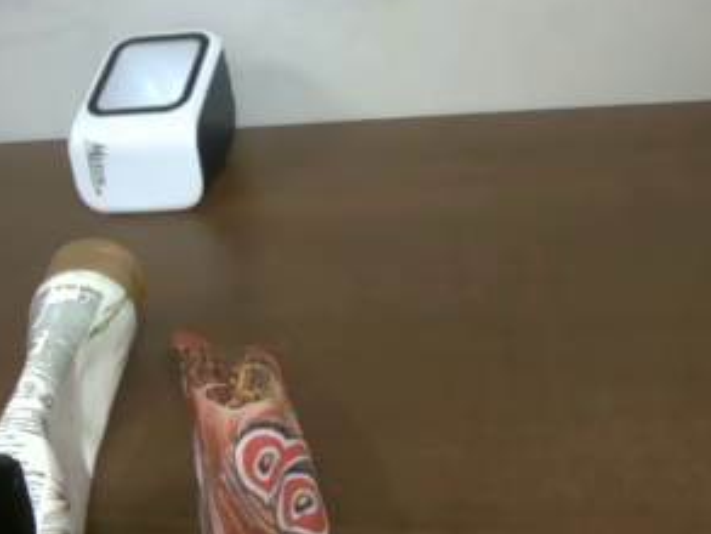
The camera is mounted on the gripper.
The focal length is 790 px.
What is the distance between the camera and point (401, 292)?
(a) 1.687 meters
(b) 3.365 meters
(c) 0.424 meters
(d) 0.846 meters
(c)
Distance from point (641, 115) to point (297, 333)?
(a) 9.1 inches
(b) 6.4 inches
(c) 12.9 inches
(c)
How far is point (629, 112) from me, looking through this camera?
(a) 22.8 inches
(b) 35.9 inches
(a)
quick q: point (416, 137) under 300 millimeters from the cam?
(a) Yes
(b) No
(b)
